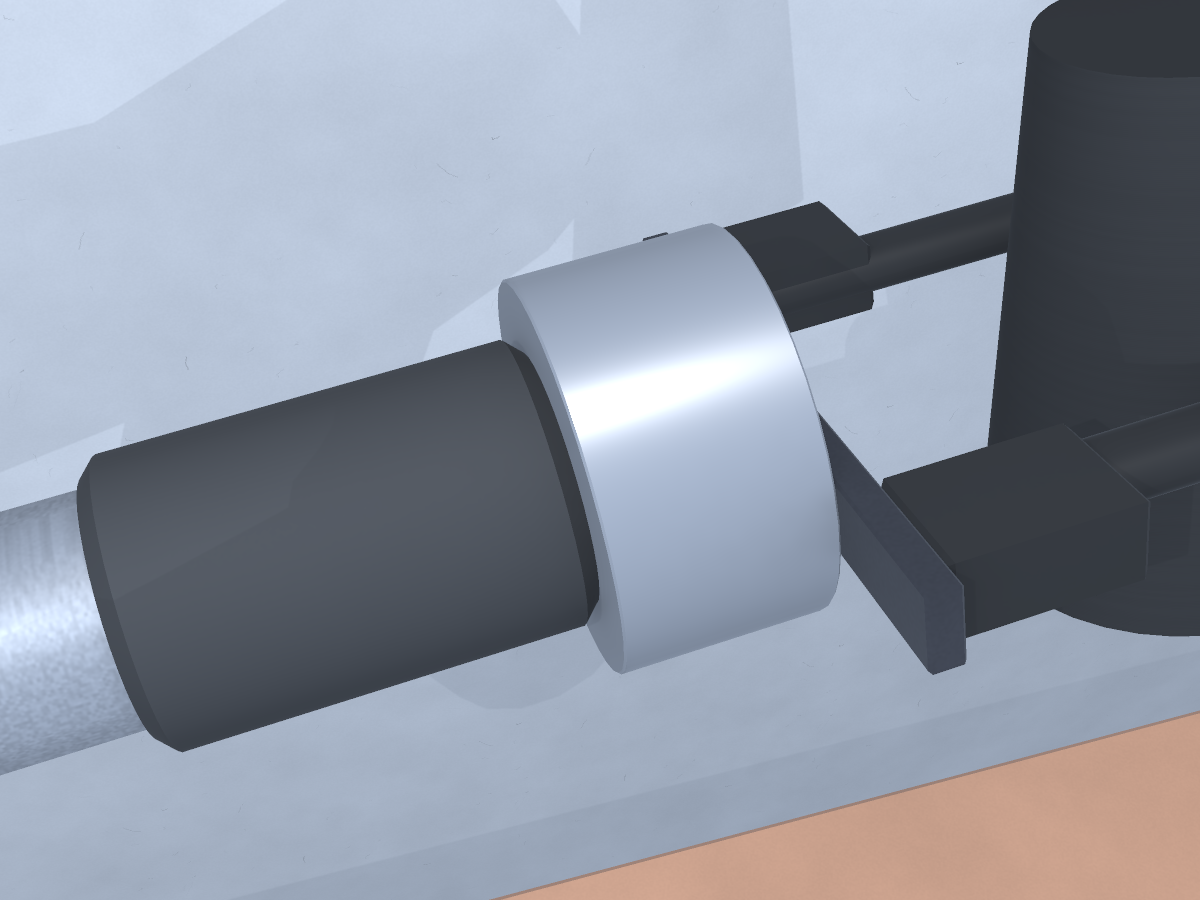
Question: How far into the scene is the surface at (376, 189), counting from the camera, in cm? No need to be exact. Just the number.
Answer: 47

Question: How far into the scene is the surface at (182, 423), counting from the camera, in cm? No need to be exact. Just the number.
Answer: 51

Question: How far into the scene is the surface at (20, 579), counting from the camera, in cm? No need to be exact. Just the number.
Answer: 23

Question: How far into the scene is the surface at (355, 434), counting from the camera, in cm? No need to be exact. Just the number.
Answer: 24

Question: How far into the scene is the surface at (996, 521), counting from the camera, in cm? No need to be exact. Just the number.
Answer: 23

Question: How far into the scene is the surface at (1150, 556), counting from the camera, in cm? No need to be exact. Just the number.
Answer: 28

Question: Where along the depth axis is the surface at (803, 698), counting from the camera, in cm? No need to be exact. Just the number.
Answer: 75

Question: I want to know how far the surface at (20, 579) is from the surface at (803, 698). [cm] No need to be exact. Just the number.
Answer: 55

